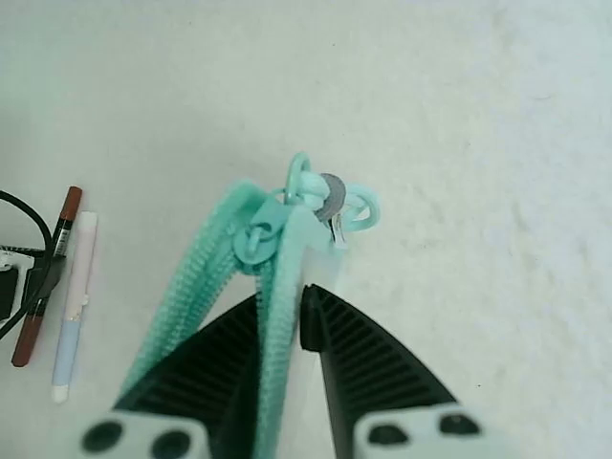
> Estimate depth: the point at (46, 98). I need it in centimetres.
About 32.4 centimetres.
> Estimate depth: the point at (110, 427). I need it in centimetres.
Estimated at 7.8 centimetres.
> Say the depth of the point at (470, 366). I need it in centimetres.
26.5 centimetres.
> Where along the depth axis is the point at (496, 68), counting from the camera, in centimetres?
Looks like 27.0 centimetres.
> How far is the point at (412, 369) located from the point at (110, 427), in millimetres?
Approximately 62 millimetres.
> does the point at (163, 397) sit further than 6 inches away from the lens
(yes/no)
No.
